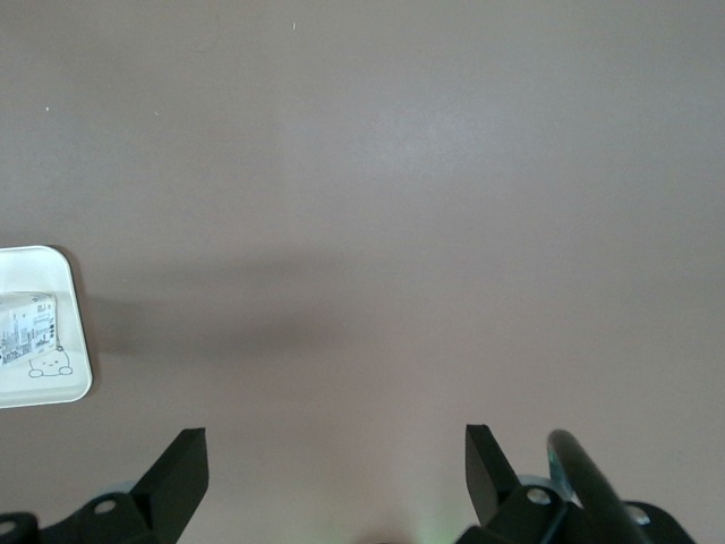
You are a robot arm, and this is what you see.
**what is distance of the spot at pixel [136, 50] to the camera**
approx. 536 mm

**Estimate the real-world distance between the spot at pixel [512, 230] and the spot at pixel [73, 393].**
approx. 648 mm

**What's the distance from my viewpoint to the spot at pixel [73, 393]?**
approx. 607 mm

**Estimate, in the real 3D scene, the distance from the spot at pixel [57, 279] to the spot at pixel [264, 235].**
approx. 283 mm

